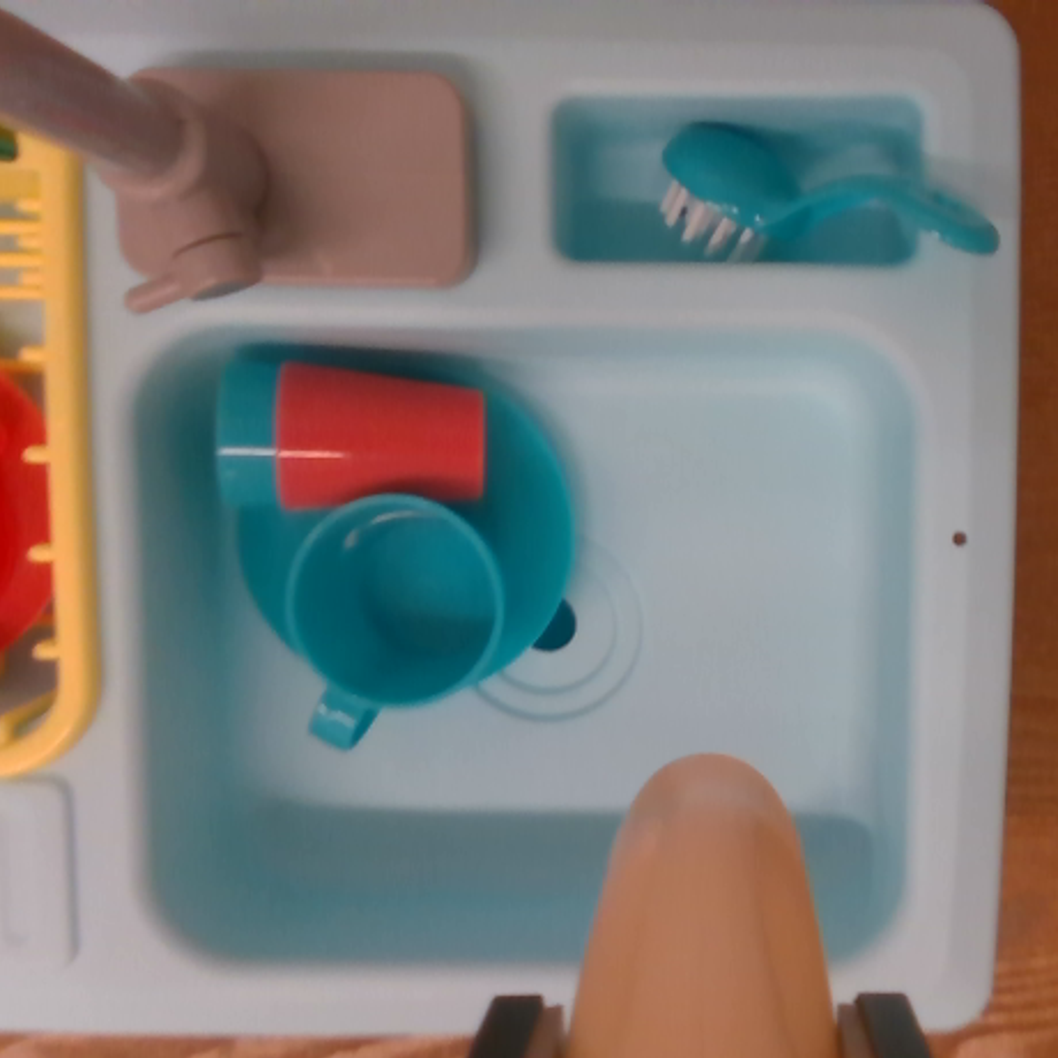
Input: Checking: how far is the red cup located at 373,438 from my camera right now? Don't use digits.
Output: thirty-eight centimetres
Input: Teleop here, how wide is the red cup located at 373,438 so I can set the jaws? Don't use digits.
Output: three centimetres
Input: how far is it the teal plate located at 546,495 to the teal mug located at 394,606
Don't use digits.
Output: six centimetres
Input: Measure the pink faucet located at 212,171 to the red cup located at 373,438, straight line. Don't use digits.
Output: nine centimetres
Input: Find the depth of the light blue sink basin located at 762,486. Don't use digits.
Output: forty-two centimetres
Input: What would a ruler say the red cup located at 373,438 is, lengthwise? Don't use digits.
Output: six centimetres
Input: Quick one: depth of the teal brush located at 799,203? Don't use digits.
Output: thirty-five centimetres
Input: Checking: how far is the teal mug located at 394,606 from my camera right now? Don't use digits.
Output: forty-two centimetres
